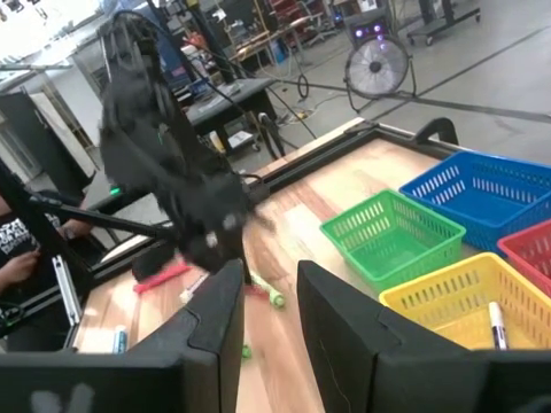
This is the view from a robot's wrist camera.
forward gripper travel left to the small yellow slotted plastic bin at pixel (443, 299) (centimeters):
21
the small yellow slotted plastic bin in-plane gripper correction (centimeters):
20 to the right, 16 down
